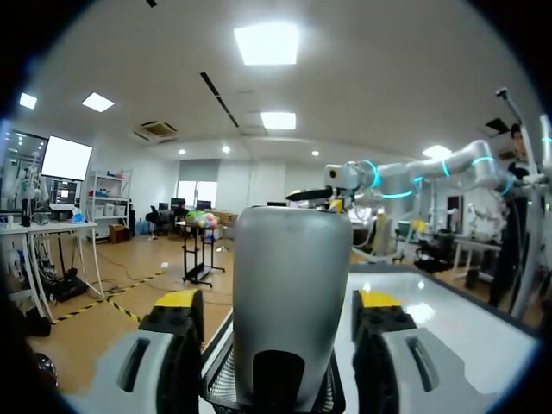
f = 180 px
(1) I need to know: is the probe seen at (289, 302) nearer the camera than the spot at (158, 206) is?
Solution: yes
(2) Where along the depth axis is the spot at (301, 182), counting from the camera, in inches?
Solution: about 194.1 inches
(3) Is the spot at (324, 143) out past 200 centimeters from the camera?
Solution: yes
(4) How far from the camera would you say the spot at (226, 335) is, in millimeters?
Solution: about 230 millimeters
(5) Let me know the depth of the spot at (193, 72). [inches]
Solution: about 62.2 inches
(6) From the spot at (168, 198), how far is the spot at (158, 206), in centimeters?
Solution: about 48.0 centimeters
